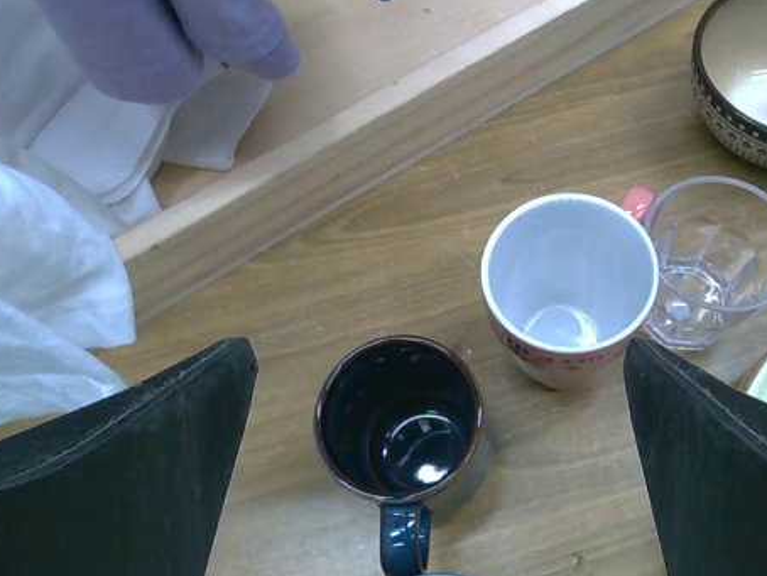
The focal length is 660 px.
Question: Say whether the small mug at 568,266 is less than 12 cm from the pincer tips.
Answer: No.

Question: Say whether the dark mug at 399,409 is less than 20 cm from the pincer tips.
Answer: Yes.

